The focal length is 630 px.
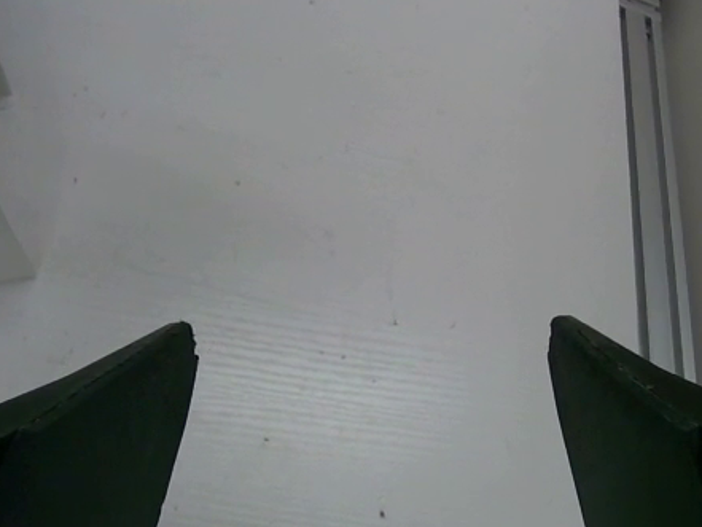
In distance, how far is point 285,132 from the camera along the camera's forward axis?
15.62 inches

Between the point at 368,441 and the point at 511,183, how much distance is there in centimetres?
20.5

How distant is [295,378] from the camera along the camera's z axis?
347 millimetres

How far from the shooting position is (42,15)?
37.8cm

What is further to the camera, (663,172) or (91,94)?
(663,172)

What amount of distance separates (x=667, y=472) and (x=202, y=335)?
28.5 centimetres

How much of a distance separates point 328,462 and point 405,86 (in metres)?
0.26

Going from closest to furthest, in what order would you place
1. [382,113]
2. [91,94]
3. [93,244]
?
[93,244], [91,94], [382,113]

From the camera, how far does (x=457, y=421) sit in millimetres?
364

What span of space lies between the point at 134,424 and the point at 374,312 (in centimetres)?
26.0

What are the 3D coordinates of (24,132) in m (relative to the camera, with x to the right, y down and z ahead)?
(-0.177, -0.071, 0.351)

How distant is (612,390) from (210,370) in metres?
0.26

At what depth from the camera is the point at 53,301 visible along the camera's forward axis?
326 millimetres

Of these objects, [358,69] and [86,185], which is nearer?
[86,185]

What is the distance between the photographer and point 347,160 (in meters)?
0.40

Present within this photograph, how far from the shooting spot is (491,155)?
0.44 metres

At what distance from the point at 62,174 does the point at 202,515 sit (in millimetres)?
194

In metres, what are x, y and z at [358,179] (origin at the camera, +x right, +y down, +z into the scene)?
(0.005, -0.054, 0.401)

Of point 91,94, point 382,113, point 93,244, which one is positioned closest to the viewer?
point 93,244

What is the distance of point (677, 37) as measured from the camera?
57.2 cm

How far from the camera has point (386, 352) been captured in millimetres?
367

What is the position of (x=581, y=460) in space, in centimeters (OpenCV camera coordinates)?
(4.6, 3.9, 12.2)
